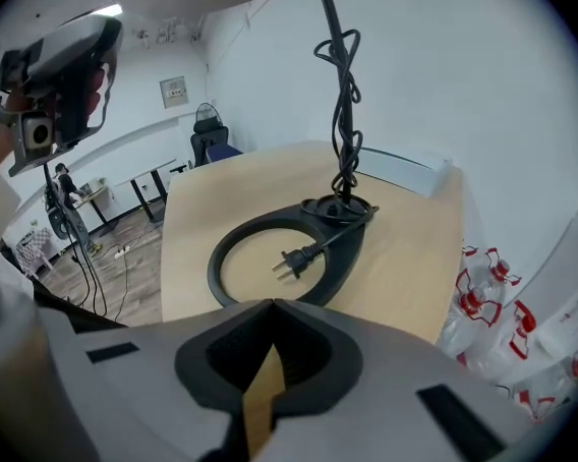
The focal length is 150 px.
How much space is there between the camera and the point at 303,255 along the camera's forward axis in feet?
0.485

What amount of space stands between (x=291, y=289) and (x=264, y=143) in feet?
5.923

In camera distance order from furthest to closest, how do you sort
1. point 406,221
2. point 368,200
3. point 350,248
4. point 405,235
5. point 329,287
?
point 368,200 → point 406,221 → point 405,235 → point 350,248 → point 329,287

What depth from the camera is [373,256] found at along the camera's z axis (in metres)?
0.161

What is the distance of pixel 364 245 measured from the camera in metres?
0.176

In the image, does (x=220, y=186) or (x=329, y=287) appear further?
(x=220, y=186)

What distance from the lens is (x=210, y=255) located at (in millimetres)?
181

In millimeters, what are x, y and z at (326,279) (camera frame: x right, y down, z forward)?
(32, 41, 128)

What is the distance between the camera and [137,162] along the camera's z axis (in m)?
1.858

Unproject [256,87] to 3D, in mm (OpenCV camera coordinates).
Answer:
(-301, -1484, 1193)

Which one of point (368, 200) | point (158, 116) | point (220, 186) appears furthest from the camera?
point (158, 116)

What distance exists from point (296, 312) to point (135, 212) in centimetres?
397.0

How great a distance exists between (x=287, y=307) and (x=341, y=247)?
0.086 meters

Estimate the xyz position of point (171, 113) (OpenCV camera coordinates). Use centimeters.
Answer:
(-203.5, -208.0, 182.4)

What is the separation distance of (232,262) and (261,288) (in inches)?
2.05

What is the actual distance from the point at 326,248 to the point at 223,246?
0.121 meters

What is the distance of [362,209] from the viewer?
7.53 inches

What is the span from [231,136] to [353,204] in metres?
2.689

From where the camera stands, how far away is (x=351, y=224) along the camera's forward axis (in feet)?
0.532

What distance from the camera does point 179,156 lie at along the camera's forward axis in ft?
7.538

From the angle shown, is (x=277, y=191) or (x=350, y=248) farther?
(x=277, y=191)

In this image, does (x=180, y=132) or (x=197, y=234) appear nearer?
(x=197, y=234)

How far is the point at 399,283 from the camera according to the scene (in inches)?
5.15
